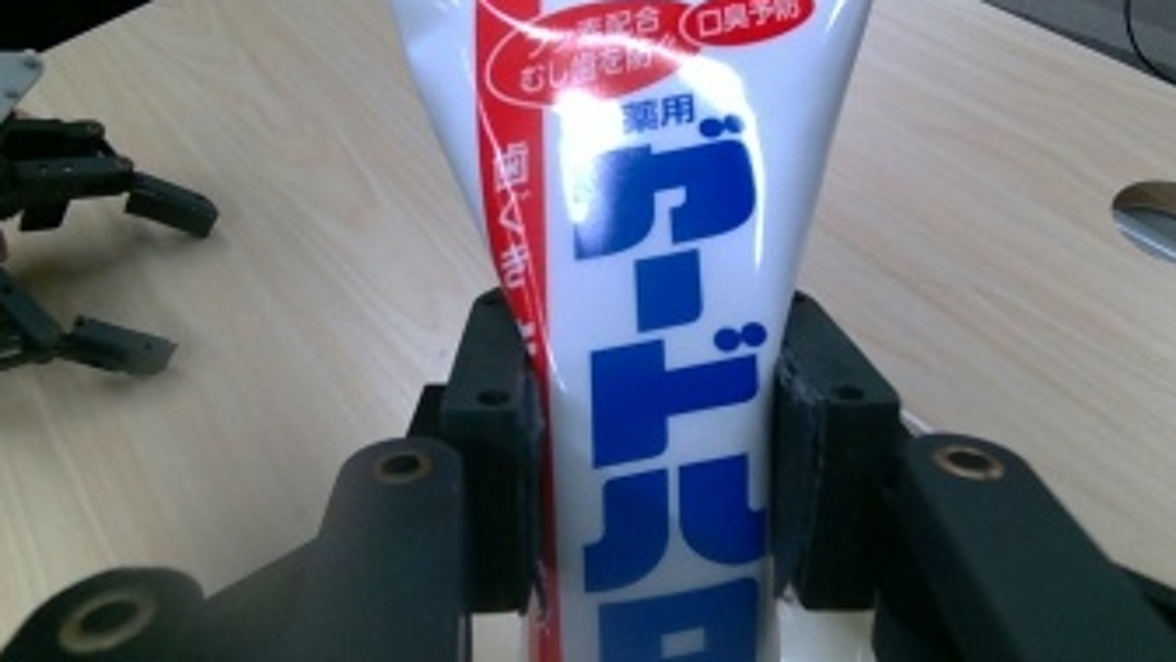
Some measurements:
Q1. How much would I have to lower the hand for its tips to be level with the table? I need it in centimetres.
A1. 18.2 cm

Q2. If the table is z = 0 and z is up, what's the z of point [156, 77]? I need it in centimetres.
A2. 0.0 cm

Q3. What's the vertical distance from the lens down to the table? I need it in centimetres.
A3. 27.8 cm

